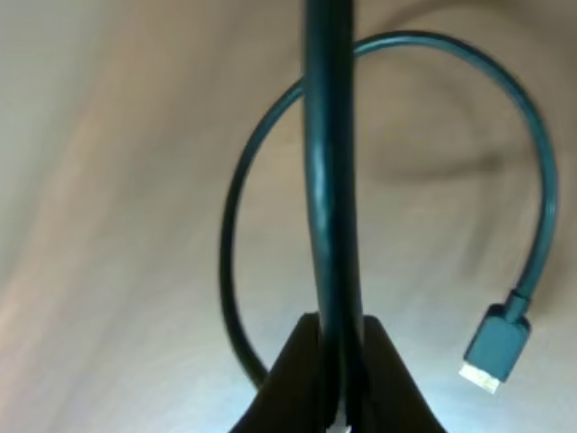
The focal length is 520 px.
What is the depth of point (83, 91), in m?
0.313
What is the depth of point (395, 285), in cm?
21.4
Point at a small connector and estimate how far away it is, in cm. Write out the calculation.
Position in the image: (491, 353)
Edges: (478, 382), (520, 297)
Size in the image = sqrt((520 - 478)^2 + (382 - 297)^2) = 95 px
Real size ≈ 3.7 cm
Distance = focal length * real size / size in the image = 520 * 3.7 / 95 = 20.3 cm
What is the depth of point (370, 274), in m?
0.220
